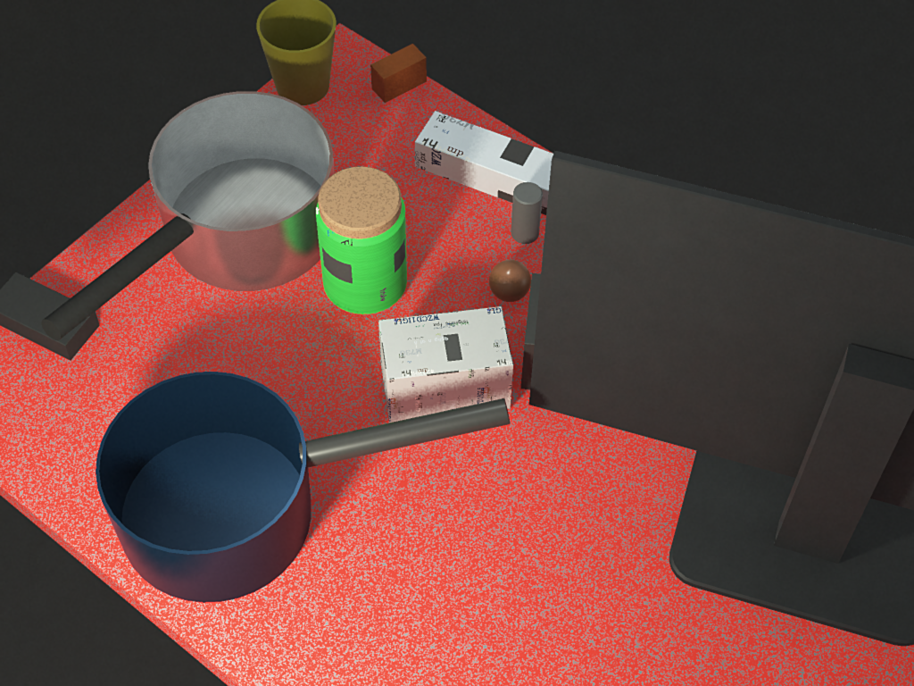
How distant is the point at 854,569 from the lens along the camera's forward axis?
4.246 ft

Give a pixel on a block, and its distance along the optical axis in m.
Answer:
(398, 72), 1.575 m

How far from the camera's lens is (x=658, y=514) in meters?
1.332

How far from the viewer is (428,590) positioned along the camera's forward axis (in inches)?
50.79

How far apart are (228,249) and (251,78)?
133.4 centimetres

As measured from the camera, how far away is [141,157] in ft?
8.442

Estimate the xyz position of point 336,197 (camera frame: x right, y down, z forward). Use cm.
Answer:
(-10.7, -12.8, 135.9)

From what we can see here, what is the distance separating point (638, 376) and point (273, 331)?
0.386 metres

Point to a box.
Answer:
[444, 362]

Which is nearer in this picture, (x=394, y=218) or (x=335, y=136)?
(x=394, y=218)

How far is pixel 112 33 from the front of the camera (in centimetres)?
273.3

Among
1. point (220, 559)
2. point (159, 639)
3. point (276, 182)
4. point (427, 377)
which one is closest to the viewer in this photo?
point (220, 559)

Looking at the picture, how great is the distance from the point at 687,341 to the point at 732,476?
0.757 feet

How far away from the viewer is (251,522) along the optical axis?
1.319 metres

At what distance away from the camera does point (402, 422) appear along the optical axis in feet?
4.119

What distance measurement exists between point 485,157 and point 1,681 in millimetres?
1053

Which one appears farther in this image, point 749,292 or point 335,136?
point 335,136

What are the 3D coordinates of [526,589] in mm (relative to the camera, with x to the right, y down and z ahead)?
(58, 207, 1292)

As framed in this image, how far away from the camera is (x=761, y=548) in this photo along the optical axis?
1304 mm
